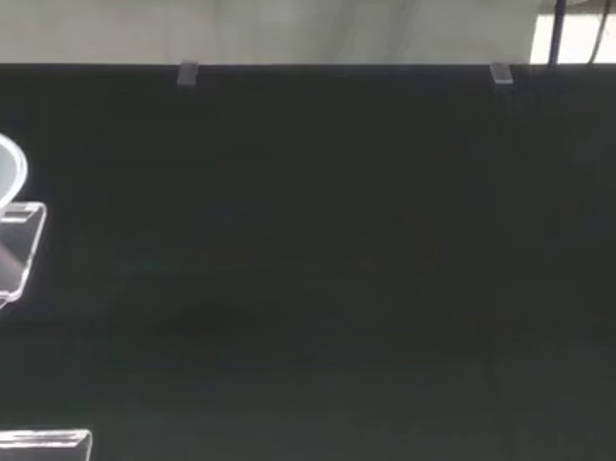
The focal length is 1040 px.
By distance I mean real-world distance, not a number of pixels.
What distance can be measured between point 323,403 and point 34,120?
446 mm

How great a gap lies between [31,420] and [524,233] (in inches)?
16.15

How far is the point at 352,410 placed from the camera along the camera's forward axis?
679 millimetres

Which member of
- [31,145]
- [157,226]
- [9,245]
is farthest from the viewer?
[31,145]

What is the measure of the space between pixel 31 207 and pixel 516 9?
2.606 feet

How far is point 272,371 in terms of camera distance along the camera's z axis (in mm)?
709

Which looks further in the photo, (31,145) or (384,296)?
(31,145)

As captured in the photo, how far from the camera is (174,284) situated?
30.88 inches

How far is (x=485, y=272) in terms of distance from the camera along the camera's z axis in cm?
80.0

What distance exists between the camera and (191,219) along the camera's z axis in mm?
851

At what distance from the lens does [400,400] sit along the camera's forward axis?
2.256 feet

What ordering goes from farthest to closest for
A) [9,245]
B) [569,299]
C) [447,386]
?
[569,299] > [447,386] > [9,245]

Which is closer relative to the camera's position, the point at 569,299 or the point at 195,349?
the point at 195,349

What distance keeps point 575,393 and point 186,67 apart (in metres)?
0.550

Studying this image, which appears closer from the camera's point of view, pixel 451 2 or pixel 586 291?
pixel 586 291

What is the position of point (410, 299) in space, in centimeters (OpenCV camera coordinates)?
(7.6, 5.2, 77.3)

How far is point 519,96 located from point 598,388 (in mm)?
402

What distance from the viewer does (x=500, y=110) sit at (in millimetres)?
1001

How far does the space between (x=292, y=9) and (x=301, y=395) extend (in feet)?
2.030

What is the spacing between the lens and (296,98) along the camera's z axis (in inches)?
40.01

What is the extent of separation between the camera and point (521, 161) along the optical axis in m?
0.929

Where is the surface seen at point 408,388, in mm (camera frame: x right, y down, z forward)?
(68, 107, 697)

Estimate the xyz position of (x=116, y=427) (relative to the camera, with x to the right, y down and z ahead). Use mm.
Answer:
(-122, 127, 666)
